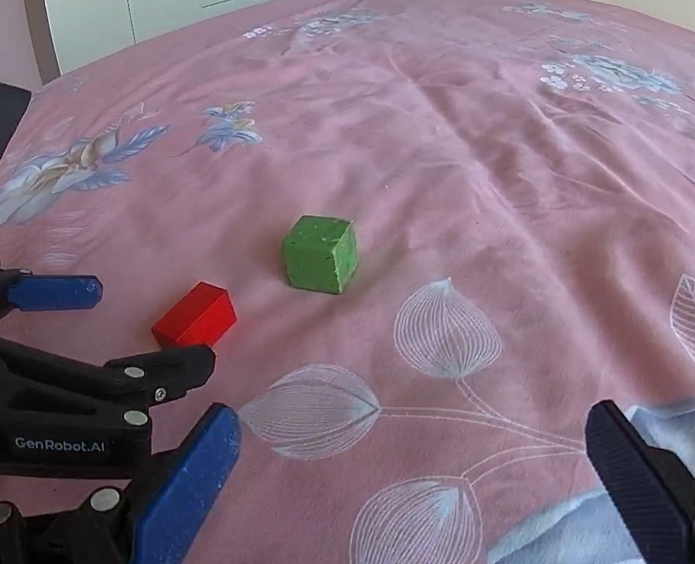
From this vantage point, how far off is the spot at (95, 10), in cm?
About 141.6 cm from the camera.

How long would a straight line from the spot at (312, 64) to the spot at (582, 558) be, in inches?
About 22.7 in, straight-line.

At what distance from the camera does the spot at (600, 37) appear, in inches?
Maybe 30.3 in.

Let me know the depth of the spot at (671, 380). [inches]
It's roughly 5.9 in from the lens.

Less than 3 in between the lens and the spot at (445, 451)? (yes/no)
No

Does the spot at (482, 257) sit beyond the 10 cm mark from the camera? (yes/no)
Yes

